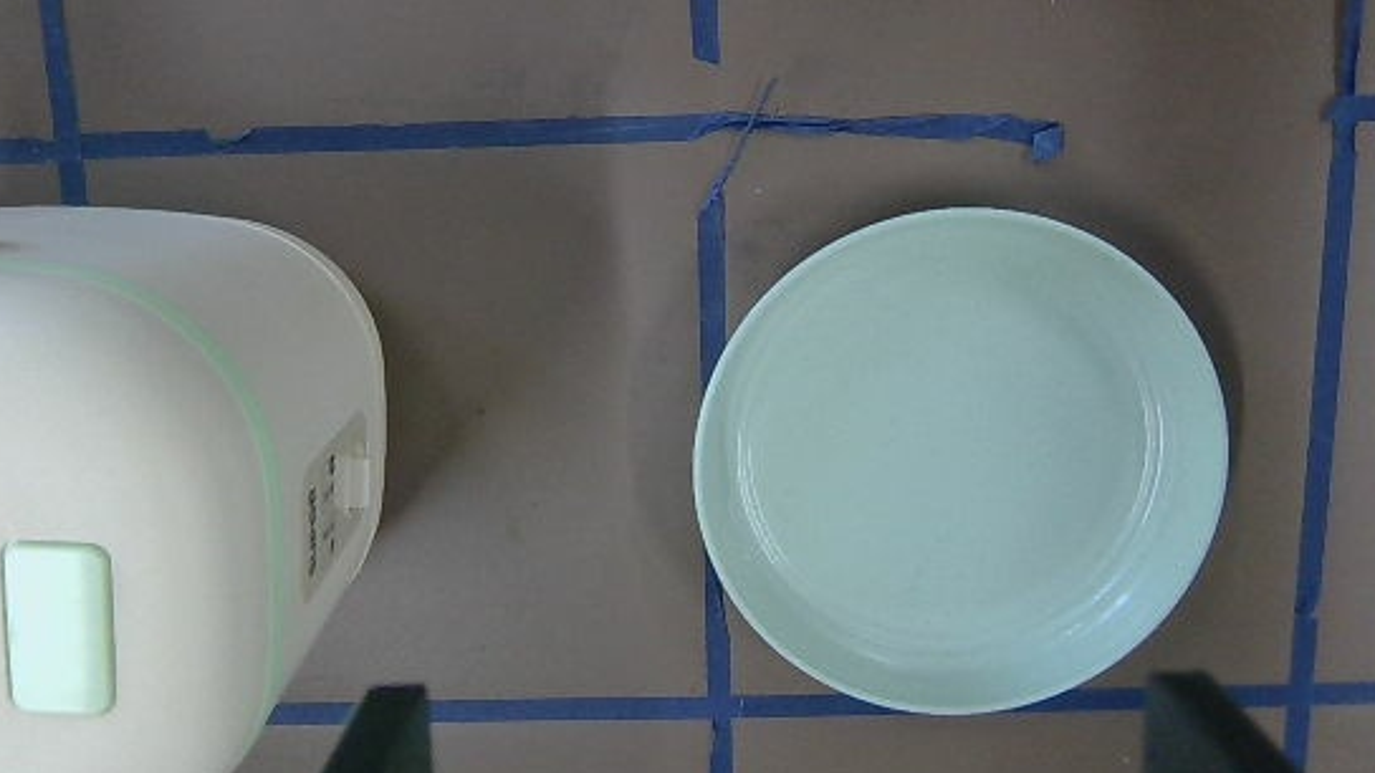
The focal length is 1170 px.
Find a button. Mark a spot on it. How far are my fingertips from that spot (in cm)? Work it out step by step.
Where the fingertips would meet: pixel (781, 711), depth ≈ 16.0 cm
Button: pixel (56, 582), depth ≈ 28.1 cm
Ahead = object depth − fingertip depth = 28.1 − 16.0 = 12.1 cm
Right of the fingertips ≈ -16.7 cm
Down from the fingertips ≈ 1.5 cm
Total distance = √(ahead² + right² + down²) = √(12.1² + (-16.7)² + 1.5²) = 20.7 cm
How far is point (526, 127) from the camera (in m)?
0.441
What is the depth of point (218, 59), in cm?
43.8
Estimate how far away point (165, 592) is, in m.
0.287
